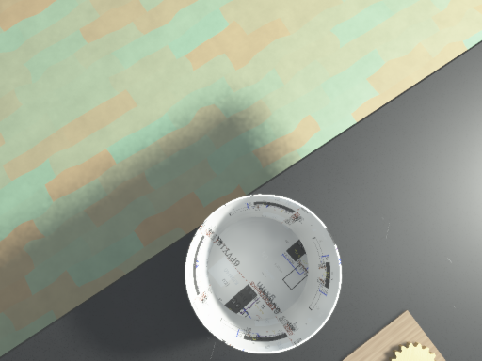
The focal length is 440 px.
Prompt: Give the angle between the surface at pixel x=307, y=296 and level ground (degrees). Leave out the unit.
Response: 84

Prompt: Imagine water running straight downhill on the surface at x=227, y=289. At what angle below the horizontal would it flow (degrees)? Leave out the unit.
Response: 0

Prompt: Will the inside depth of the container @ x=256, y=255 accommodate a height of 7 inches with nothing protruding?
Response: Nope.

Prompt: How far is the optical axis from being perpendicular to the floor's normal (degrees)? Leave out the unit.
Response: 81

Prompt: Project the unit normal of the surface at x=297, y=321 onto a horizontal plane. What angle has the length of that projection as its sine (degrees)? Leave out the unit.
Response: 86

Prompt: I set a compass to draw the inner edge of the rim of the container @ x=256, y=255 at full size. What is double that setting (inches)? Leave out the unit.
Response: 4

